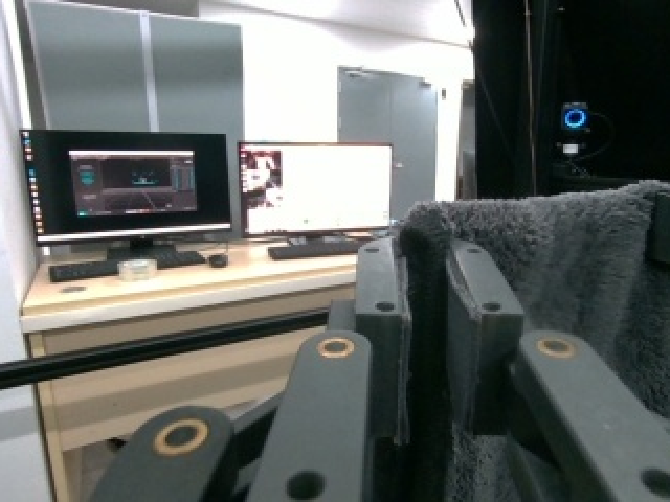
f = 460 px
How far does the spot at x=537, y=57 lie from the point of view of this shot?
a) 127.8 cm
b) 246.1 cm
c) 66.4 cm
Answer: a) 127.8 cm
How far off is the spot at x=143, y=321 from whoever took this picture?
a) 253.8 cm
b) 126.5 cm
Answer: b) 126.5 cm
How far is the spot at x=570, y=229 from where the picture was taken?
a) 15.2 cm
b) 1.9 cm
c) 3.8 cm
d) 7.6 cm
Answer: a) 15.2 cm
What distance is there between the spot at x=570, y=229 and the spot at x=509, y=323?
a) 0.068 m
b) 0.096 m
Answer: b) 0.096 m
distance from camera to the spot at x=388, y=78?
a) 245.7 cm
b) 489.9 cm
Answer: b) 489.9 cm
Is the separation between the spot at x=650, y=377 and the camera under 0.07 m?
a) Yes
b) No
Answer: b) No
